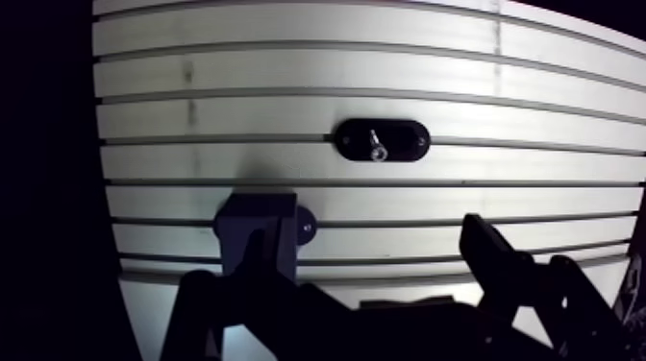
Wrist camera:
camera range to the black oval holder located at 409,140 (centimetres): 38.2
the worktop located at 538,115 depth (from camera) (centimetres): 38.6
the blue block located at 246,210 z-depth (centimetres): 36.0
